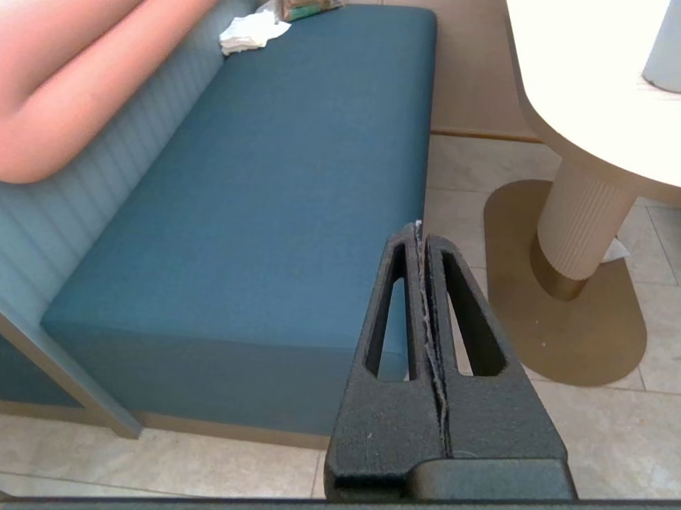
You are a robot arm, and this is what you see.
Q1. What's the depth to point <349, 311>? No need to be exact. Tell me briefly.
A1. The estimated depth of point <349, 311> from the camera is 0.60 m.

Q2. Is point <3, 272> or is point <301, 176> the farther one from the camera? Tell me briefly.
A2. Seen from the camera, of point <3, 272> and point <301, 176> the further one is point <301, 176>.

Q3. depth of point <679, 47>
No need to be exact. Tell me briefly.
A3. The z-distance from the camera to point <679, 47> is 0.42 m.

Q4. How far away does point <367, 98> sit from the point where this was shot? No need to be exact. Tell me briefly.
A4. Point <367, 98> appears at a camera distance of 0.98 m.

